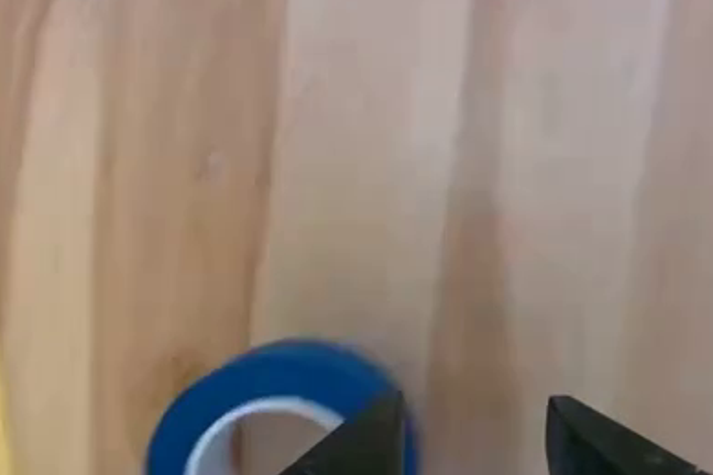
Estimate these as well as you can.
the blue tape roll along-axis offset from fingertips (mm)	24
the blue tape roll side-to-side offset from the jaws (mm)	left by 34
